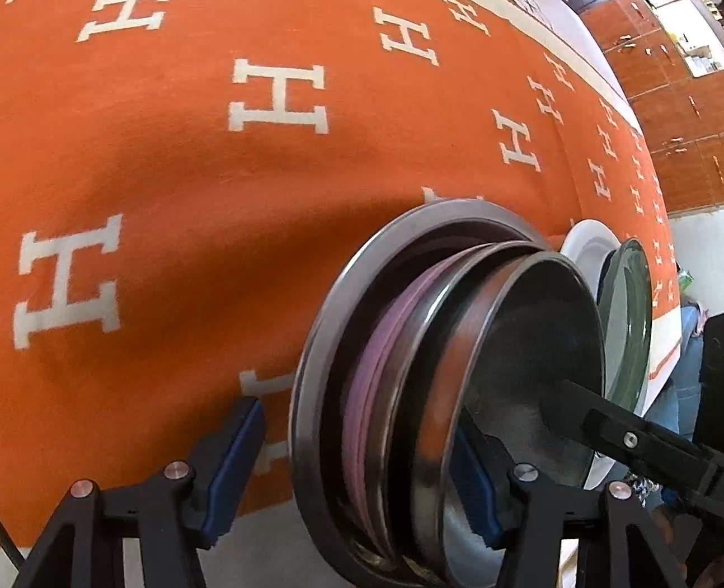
Q: Is the camera more than 10 inches away from the spot at column 208, row 78? (yes/no)
A: no
Q: How far apart, point to point, are the spot at column 456, row 306 and the spot at column 261, row 48?
A: I get 6.1 inches.
Q: Compare the depth of the spot at column 295, row 571 and the spot at column 354, row 566; which is closer to the camera?
A: Looks like the spot at column 354, row 566.
